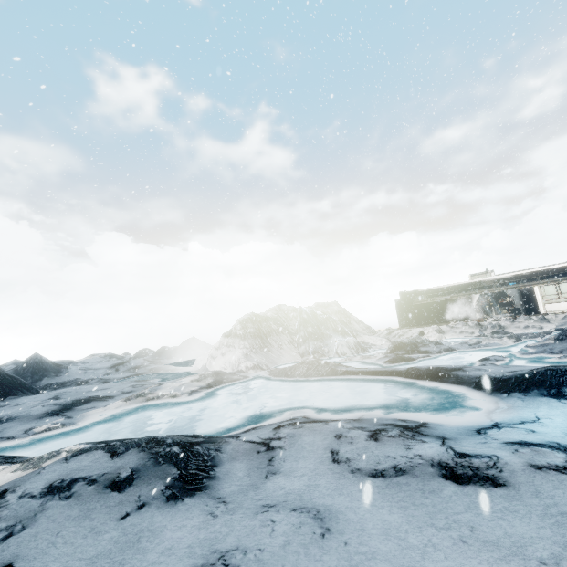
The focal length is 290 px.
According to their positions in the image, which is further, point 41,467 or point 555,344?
point 555,344

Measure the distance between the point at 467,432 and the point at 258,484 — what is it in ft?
16.6

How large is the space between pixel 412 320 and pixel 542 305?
40.8 feet

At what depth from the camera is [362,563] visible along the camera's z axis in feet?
11.9

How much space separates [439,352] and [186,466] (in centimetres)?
1833

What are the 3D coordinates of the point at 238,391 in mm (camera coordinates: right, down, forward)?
(-2713, 6570, 17613)

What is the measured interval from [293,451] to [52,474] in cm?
538

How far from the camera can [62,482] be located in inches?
235

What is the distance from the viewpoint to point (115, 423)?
1380 cm

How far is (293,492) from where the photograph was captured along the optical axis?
5.38 metres

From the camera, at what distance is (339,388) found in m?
15.0

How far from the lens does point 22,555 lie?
426 cm

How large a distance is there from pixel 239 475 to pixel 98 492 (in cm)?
277

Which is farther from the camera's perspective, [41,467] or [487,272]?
[487,272]

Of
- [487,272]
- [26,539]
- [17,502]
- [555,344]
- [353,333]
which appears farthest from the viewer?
[487,272]

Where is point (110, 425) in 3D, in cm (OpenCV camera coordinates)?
(-810, 670, 1358)

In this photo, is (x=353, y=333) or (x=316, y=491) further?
(x=353, y=333)

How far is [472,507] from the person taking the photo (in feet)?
14.1

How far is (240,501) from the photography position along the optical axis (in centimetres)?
530

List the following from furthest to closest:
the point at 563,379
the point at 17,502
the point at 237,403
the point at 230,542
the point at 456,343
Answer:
the point at 456,343
the point at 237,403
the point at 563,379
the point at 17,502
the point at 230,542

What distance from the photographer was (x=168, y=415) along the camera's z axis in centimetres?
1414

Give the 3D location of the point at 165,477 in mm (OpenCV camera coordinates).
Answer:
(-2470, 4075, 6095)

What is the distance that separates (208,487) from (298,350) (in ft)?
78.0
